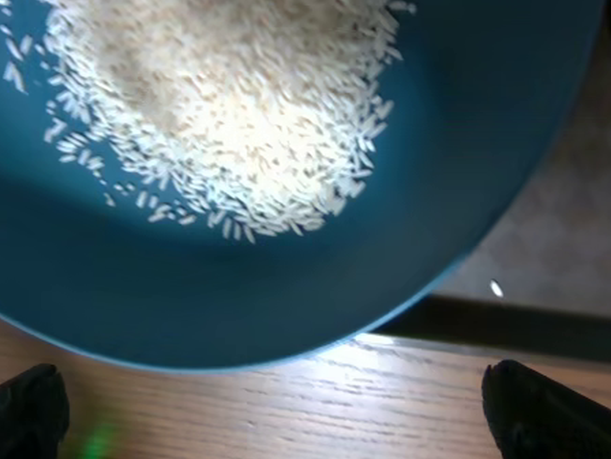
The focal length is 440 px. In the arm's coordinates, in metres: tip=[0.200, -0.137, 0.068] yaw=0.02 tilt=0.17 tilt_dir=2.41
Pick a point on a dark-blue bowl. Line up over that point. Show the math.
Dark-blue bowl: at (157, 298)
Going straight down, the gripper lands at: (289, 278)
Gap right in the picture ≈ -0.046 m
Gap up in the picture ≈ -0.012 m
Picture right, in the arm's axes = (cos(yaw), sin(yaw)) = (cos(0.02), sin(0.02)) = (1.000, 0.020)
Picture up, in the arm's axes = (-sin(yaw), cos(yaw)) = (-0.020, 1.000)
Move = gap right * picture right + gap up * picture up = -0.046 * (1.000, 0.020) + (-0.012) * (-0.020, 1.000) = (-0.046, -0.013) m
Goal = tip + move = (0.200, -0.137) + (-0.046, -0.013) = (0.154, -0.150) m
Length of the move = sqrt((-0.046)^2 + (-0.013)^2) = 0.048 m
Lined up already (within 0.02 m)? 0.048 >= 0.02, so no
